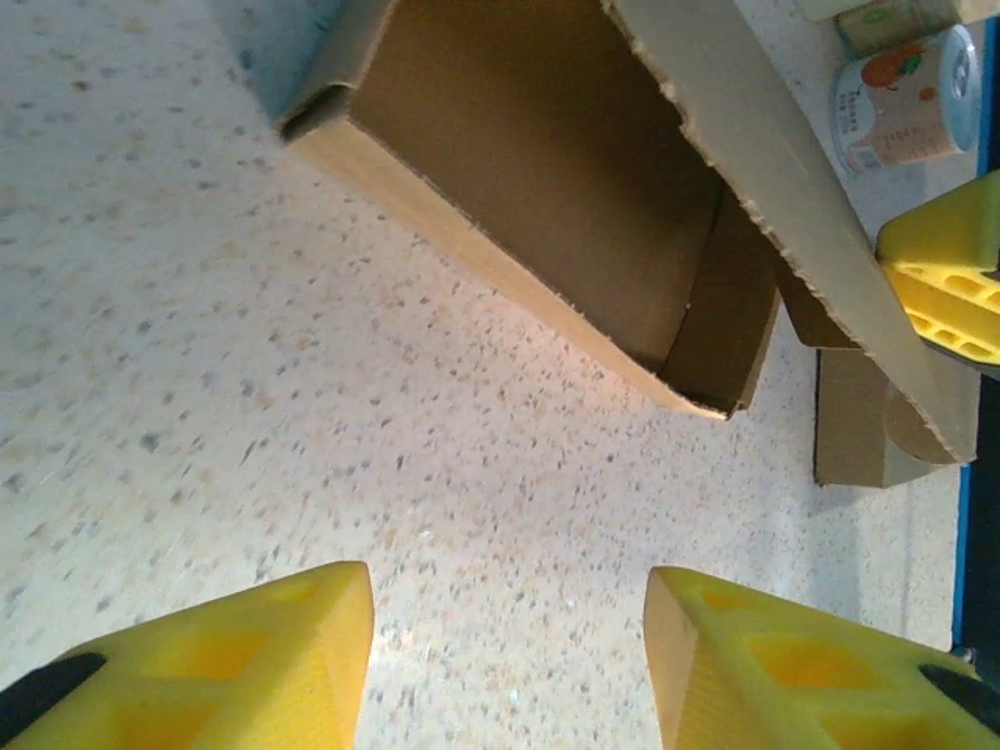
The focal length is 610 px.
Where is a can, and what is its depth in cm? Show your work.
Position in the image: (903, 108)
Edge pixels: (893, 47), (918, 162)
Apparent size = √((918 - 893)² + (162 - 47)²) = 118 px
True size ≈ 7.2 cm
Depth = focal length × true size / apparent size = 610 × 7.2 / 118 = 37.2 cm
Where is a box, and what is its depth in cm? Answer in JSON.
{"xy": [616, 157], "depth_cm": 25.8}
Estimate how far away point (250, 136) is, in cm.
16.5
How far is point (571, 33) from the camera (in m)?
0.238
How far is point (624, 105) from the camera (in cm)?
26.1
